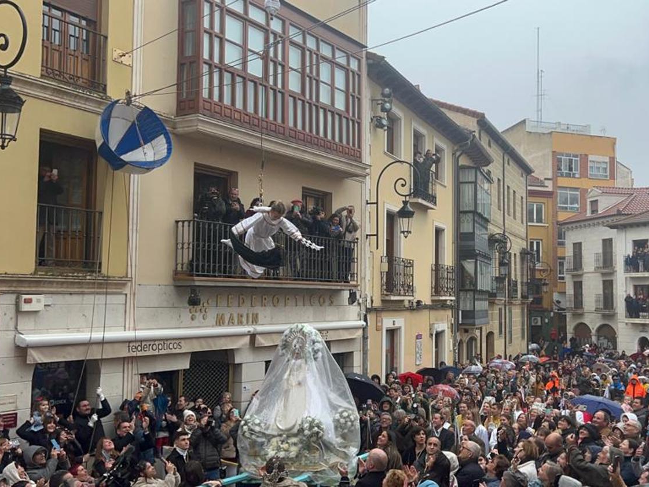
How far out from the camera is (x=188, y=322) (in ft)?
46.3

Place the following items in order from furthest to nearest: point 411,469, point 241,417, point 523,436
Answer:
point 241,417, point 523,436, point 411,469

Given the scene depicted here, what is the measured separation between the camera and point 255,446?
9.61 metres

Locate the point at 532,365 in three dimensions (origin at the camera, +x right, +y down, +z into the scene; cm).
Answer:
(679, 397, 2571)

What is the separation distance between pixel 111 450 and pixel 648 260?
37.1 m

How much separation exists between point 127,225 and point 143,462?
5.67 m

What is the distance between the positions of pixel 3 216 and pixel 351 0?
11350mm

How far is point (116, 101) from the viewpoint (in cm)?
1210

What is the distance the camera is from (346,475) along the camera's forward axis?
29.8 ft

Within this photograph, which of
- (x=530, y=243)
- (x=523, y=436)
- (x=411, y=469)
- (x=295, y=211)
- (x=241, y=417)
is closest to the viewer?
(x=411, y=469)

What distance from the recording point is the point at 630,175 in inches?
2329

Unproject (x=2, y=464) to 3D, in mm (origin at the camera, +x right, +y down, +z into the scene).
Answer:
(-3608, 2479, 8832)

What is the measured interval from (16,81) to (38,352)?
3.87 m

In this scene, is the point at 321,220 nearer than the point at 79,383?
No

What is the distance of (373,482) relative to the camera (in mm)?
7824

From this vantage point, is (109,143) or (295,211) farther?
(295,211)

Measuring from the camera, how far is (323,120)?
17.5 meters

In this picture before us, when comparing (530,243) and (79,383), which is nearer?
(79,383)

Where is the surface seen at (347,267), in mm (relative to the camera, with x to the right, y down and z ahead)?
(538, 565, 18296)

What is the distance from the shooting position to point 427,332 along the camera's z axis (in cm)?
2442

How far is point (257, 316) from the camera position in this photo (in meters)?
15.8

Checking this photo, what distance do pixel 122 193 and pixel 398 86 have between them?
36.2 ft

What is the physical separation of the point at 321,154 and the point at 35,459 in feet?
32.7
